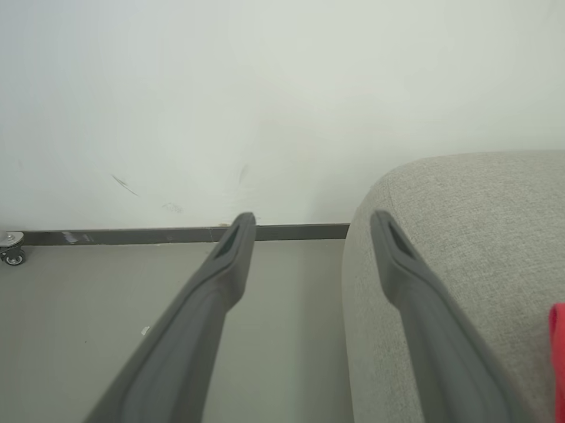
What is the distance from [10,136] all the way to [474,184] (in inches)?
30.39

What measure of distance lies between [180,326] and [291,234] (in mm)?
619

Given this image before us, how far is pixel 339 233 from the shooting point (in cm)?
67.4

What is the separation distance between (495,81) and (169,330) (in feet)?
1.910

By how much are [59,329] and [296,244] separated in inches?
19.38

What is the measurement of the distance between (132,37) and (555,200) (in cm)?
56.2

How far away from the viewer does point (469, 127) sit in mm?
500

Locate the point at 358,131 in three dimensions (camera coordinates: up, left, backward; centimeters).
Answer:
(14.5, -13.6, -51.9)

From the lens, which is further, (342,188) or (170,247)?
(170,247)

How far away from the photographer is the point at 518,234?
0.188 m

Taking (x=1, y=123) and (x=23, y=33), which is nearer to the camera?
(x=23, y=33)

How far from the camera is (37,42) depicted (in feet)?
1.505

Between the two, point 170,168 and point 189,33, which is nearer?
point 189,33

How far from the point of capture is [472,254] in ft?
0.618

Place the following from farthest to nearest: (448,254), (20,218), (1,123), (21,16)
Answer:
(20,218), (1,123), (21,16), (448,254)

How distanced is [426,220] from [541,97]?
437 millimetres

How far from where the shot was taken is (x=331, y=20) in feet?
1.360

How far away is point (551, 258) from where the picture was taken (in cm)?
16.7

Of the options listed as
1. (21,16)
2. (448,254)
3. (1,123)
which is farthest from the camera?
(1,123)

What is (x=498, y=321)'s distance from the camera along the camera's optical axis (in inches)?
6.00

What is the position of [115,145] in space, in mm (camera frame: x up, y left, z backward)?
(127, 319, -566)

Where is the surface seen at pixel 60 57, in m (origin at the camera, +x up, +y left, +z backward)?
(0.250, 0.359, -0.472)

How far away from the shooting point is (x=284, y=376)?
46.0cm
